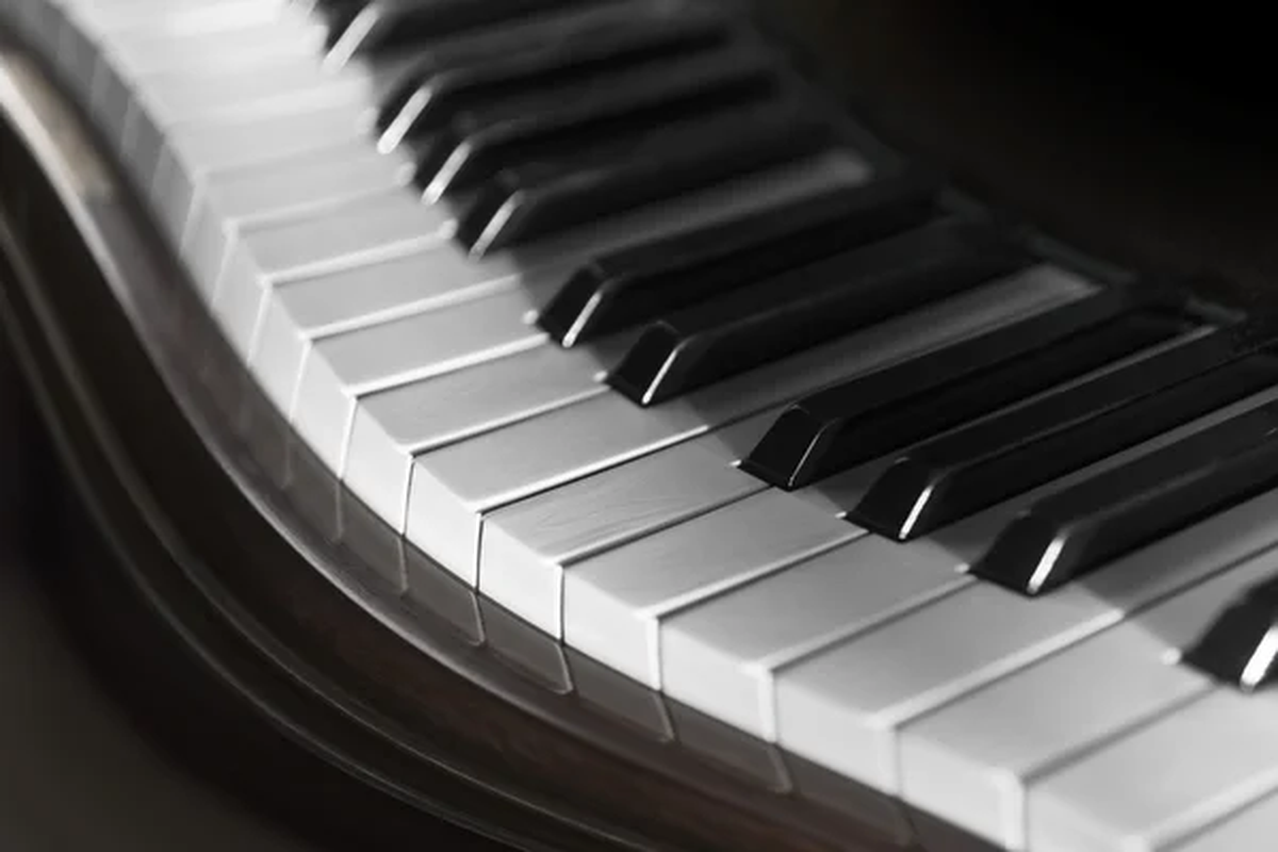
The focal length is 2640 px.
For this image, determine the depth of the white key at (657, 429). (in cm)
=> roughly 50.1 cm
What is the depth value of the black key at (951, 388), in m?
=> roughly 0.500 m
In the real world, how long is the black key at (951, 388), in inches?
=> roughly 3.4 in
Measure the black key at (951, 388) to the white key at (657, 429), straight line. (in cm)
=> roughly 5.6 cm
